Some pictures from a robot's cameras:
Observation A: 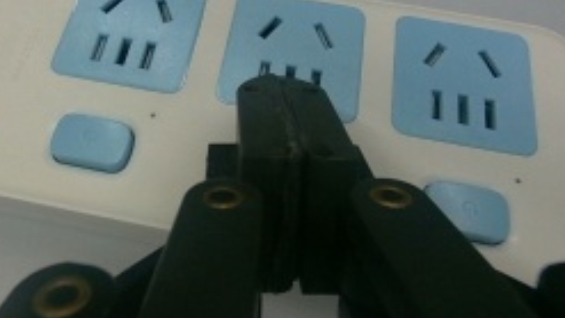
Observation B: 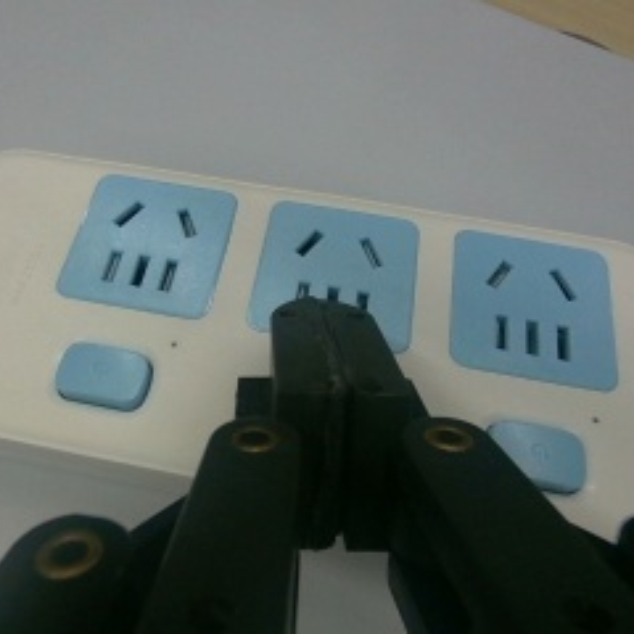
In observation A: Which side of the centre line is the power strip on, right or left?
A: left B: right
A

